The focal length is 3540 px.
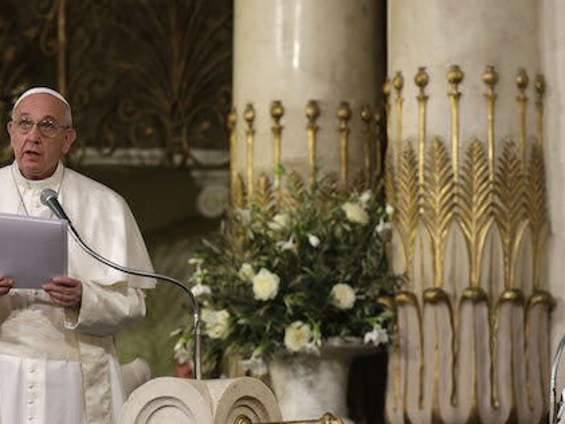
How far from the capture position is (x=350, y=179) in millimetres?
17141

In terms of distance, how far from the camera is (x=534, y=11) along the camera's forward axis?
54.3ft

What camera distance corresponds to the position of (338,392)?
16185 mm

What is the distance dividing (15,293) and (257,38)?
482 centimetres

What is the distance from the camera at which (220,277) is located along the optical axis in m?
16.5

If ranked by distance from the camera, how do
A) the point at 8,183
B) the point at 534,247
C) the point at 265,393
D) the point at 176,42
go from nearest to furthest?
the point at 265,393
the point at 8,183
the point at 534,247
the point at 176,42

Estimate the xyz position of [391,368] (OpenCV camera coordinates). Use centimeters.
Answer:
(50, 72, 1623)

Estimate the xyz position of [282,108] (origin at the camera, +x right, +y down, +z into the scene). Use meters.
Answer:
(0.00, -0.50, 17.19)

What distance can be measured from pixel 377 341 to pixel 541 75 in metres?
1.55

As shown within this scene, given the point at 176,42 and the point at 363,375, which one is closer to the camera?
the point at 363,375

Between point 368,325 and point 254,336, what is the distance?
1.75ft

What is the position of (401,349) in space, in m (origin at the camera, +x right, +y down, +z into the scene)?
(0.54, 0.63, 16.14)

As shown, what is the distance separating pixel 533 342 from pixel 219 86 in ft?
22.9

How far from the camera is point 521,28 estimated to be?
16.4m

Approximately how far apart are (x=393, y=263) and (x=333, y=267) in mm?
401

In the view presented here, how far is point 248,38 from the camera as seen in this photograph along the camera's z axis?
57.8 feet

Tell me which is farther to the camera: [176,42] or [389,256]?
[176,42]

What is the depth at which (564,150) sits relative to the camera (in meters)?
16.3

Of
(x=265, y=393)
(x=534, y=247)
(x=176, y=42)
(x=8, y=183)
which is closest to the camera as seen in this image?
(x=265, y=393)

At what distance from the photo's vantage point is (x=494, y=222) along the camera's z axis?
633 inches

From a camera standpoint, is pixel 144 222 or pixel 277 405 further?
pixel 144 222

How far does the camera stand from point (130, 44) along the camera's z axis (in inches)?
910

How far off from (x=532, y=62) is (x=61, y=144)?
3703 millimetres
